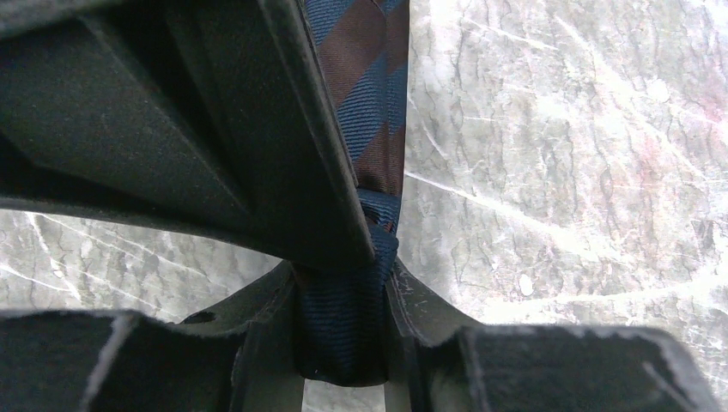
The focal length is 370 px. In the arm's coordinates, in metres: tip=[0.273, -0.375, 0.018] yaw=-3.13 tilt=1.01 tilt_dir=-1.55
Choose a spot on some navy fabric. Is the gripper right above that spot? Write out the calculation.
Navy fabric: pixel (343, 318)
Going straight down, the gripper lands at: (347, 251)
Gap right in the picture ≈ 0.001 m
Gap up in the picture ≈ -0.020 m
Picture right, in the arm's axes = (cos(yaw), sin(yaw)) = (cos(-3.13), sin(-3.13)) = (-1.000, -0.012)
Picture up, in the arm's axes = (-sin(yaw), cos(yaw)) = (0.012, -1.000)
Move = gap right · picture right + gap up · picture up = 0.001 · (-1.000, -0.012) + (-0.020) · (0.012, -1.000) = (-0.001, 0.020) m
New position = tip + move = (0.273, -0.375) + (-0.001, 0.020) = (0.272, -0.355) m
Distance to move = √((-0.001)² + 0.020²) = 0.02002 m
Lined up (within 0.02 m)? 0.02002 ≥ 0.02, so no
